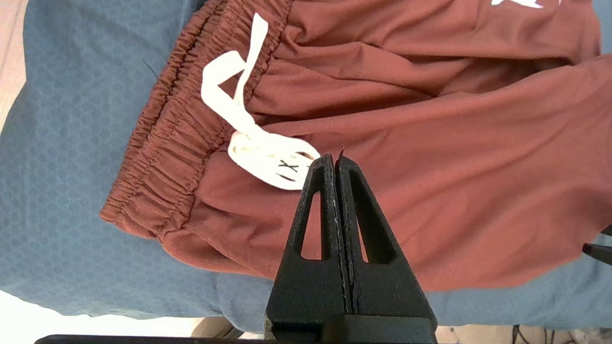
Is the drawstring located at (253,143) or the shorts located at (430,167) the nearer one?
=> drawstring
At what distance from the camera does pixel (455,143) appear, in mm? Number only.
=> 242
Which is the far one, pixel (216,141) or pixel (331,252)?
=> pixel (216,141)
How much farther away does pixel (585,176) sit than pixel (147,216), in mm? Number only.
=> 112
